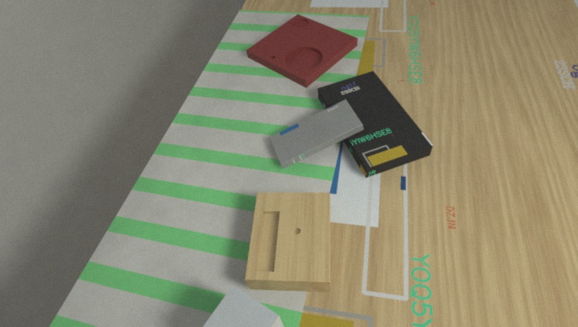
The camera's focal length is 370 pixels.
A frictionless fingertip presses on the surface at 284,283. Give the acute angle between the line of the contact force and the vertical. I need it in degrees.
89°
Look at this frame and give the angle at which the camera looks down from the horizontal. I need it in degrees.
52°
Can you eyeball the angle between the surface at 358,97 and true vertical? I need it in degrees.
90°
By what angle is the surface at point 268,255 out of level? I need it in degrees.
0°
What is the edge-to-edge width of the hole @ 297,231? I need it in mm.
6 mm
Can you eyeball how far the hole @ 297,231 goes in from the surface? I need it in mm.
3 mm
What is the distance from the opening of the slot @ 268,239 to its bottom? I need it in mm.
5 mm
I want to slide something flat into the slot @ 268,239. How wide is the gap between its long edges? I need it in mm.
16 mm
